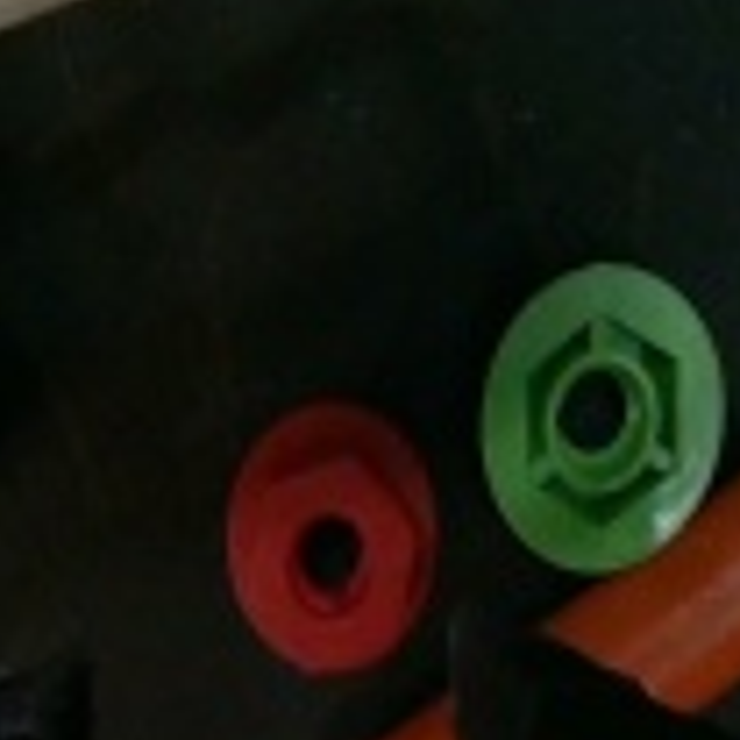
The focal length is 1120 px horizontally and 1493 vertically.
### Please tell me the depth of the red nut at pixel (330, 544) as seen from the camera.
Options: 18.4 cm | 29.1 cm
18.4 cm

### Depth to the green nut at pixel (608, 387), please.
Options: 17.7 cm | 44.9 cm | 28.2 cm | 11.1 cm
17.7 cm

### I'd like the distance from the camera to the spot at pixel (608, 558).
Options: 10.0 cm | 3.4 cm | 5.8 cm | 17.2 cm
17.2 cm

